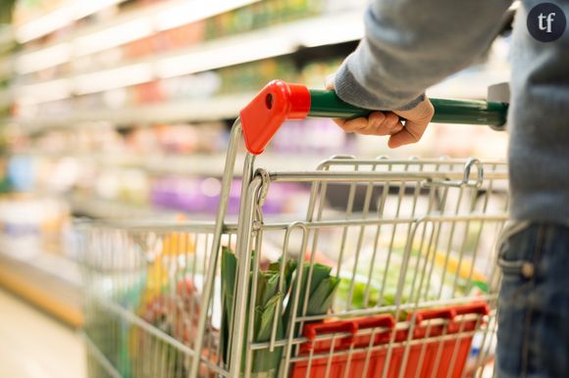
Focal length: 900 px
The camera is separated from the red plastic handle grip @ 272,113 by 125 centimeters.
